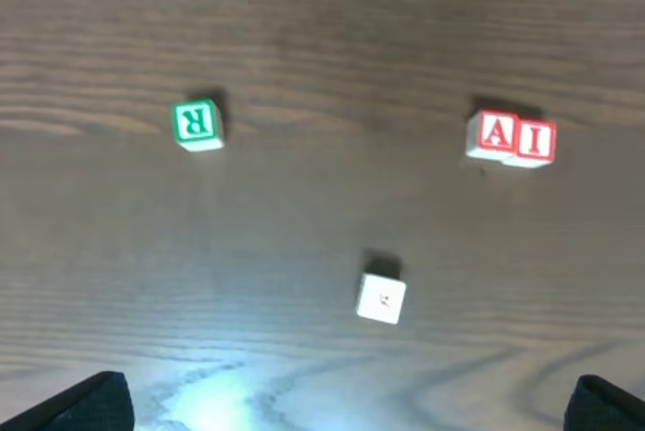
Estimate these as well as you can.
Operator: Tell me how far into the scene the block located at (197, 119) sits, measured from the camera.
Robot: The depth is 34.3 cm.
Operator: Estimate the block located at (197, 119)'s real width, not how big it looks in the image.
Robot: Just about 3.5 cm.
